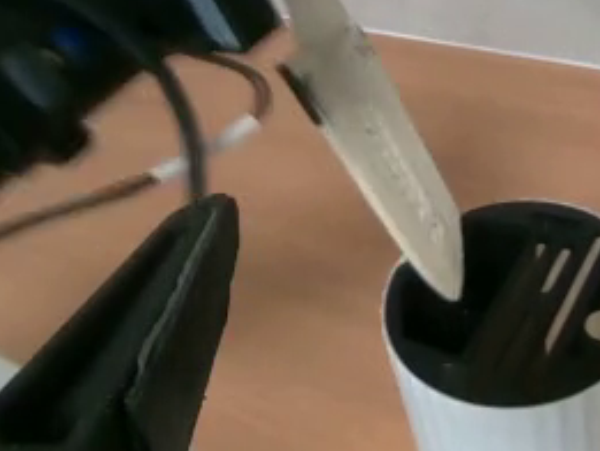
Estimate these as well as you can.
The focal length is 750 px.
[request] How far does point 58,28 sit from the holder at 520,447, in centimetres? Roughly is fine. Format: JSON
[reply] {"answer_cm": 28}
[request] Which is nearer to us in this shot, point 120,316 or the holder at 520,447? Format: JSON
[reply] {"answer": "point 120,316"}
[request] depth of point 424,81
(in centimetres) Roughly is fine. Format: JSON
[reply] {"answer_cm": 98}
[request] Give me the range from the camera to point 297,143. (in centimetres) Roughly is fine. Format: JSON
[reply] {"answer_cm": 97}
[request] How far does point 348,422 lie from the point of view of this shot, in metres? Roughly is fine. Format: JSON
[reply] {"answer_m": 0.63}
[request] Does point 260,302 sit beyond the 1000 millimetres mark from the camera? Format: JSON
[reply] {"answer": false}
